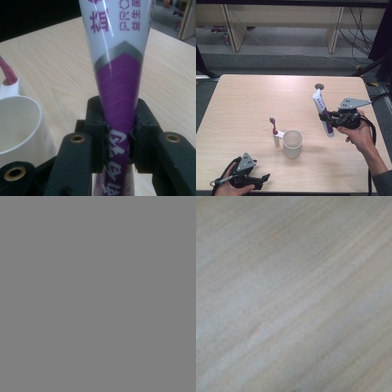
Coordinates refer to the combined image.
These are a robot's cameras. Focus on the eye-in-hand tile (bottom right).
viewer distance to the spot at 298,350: 0.128 m
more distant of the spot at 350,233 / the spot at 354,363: the spot at 350,233
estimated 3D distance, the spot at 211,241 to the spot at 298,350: 0.050 m
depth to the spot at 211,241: 0.142 m
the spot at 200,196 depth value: 0.151 m
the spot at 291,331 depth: 0.131 m
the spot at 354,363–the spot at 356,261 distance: 0.039 m
